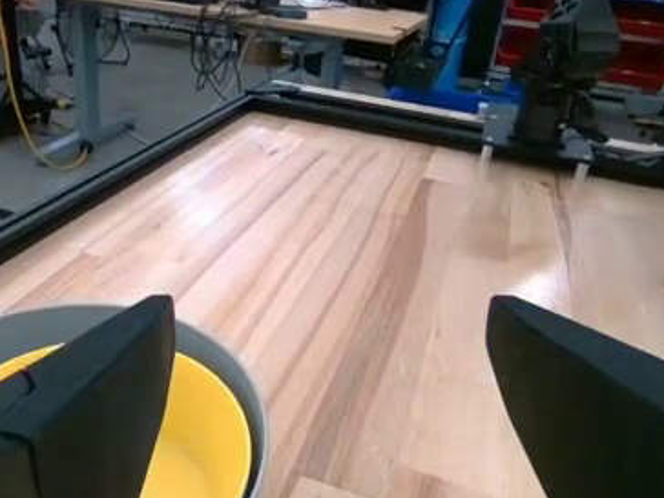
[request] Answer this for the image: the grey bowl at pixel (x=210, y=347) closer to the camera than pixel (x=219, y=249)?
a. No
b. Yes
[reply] b
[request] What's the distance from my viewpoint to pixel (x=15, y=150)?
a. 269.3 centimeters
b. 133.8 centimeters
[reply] a
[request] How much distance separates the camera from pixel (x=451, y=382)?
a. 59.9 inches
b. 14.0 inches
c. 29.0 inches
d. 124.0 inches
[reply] b
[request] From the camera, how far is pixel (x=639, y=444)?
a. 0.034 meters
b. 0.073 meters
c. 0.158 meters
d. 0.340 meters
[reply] b
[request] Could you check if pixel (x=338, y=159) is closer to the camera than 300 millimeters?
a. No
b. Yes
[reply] a
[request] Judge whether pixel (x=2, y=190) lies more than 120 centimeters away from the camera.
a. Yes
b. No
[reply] a
